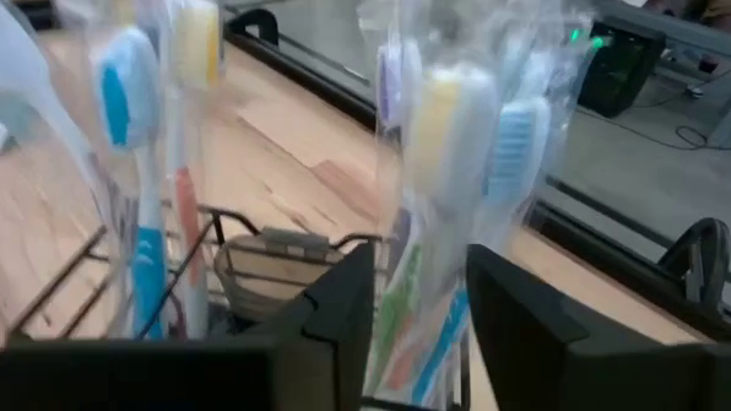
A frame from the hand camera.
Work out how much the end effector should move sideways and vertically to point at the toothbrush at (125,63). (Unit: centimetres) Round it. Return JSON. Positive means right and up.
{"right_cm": -7, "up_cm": 5}
